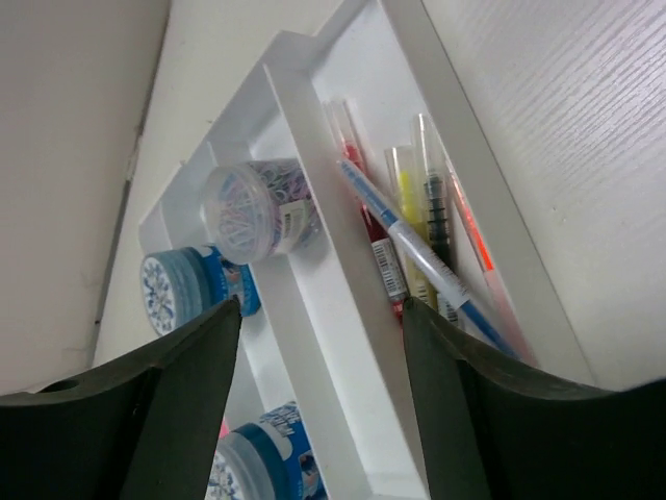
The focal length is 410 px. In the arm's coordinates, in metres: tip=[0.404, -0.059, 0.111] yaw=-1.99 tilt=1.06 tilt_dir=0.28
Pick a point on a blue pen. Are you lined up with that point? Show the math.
Blue pen: at (442, 278)
Where the gripper would land, going straight down: (434, 278)
Error right in the image ≈ 0.003 m
Error up in the image ≈ 0.000 m
Image right, in the arm's axes = (cos(yaw), sin(yaw)) = (cos(-1.99), sin(-1.99)) = (-0.407, -0.913)
Image up, in the arm's axes = (-sin(yaw), cos(yaw)) = (0.913, -0.407)
Move = error right · image right + error up · image up = 0.003 · (-0.407, -0.913) + 0.000 · (0.913, -0.407) = (-0.001, -0.003) m
Target = tip + move = (0.404, -0.059) + (-0.001, -0.003) = (0.403, -0.062) m
Length of the move = √((-0.001)² + (-0.003)²) = 0.003 m
Lined up (within 0.02 m)? 0.003 < 0.02, so yes
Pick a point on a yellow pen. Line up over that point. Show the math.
Yellow pen: at (408, 192)
Where the gripper would land, going straight down: (434, 278)
Error right in the image ≈ -0.019 m
Error up in the image ≈ 0.041 m
Image right, in the arm's axes = (cos(yaw), sin(yaw)) = (cos(-1.99), sin(-1.99)) = (-0.407, -0.913)
Image up, in the arm's axes = (-sin(yaw), cos(yaw)) = (0.913, -0.407)
Move = error right · image right + error up · image up = -0.019 · (-0.407, -0.913) + 0.041 · (0.913, -0.407) = (0.045, 0.001) m
Target = tip + move = (0.404, -0.059) + (0.045, 0.001) = (0.449, -0.058) m
Length of the move = √(0.045² + 0.001²) = 0.045 m
Lined up before the move (within 0.02 m)? 0.045 ≥ 0.02, so no
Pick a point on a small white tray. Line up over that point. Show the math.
Small white tray: at (323, 343)
Where the gripper would land, going straight down: (434, 278)
Error right in the image ≈ -0.094 m
Error up in the image ≈ -0.058 m
Image right, in the arm's axes = (cos(yaw), sin(yaw)) = (cos(-1.99), sin(-1.99)) = (-0.407, -0.913)
Image up, in the arm's axes = (-sin(yaw), cos(yaw)) = (0.913, -0.407)
Move = error right · image right + error up · image up = -0.094 · (-0.407, -0.913) + (-0.058) · (0.913, -0.407) = (-0.015, 0.109) m
Target = tip + move = (0.404, -0.059) + (-0.015, 0.109) = (0.389, 0.050) m
Length of the move = √((-0.015)² + 0.109²) = 0.110 m
Lined up before the move (within 0.02 m)? 0.110 ≥ 0.02, so no
